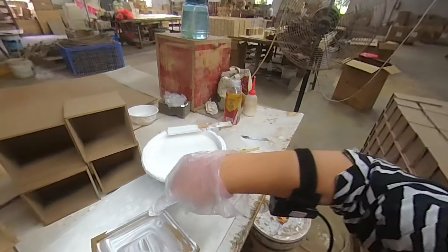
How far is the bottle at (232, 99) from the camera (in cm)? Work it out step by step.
Edge pixels: (237, 79), (232, 124)
True span ≈ 19.2 cm
Apparent span = sqrt((237 - 232)^2 + (124 - 79)^2) = 45 px
Focal length ≈ 190 px
Depth = focal length * true span / apparent span = 190 * 19.2 / 45 = 81.1 cm
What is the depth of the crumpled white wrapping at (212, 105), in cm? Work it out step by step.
Edge pixels: (206, 102), (217, 113)
True span ≈ 7.4 cm
Apparent span = sqrt((217 - 206)^2 + (113 - 102)^2) = 16 px
Depth = focal length * true span / apparent span = 190 * 7.4 / 16 = 87.9 cm
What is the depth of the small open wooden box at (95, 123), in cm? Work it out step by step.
Edge pixels: (87, 96), (108, 156)
True span ≈ 15.0 cm
Apparent span = sqrt((108 - 87)^2 + (156 - 96)^2) = 64 px
Depth = focal length * true span / apparent span = 190 * 15.0 / 64 = 44.5 cm
